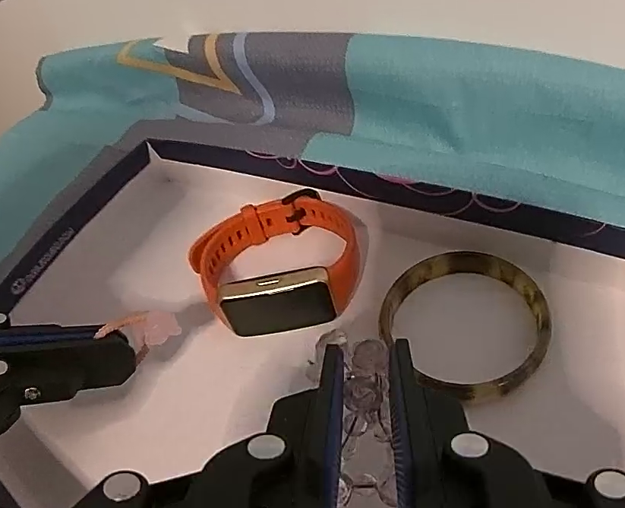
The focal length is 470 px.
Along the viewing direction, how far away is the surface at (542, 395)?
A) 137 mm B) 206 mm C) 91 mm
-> A
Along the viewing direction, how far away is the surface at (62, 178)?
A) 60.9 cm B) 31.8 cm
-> B
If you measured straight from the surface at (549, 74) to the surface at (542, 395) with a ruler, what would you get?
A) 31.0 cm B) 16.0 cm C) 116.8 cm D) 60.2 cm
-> B
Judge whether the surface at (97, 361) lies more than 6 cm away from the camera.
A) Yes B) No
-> A
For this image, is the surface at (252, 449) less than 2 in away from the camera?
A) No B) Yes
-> A
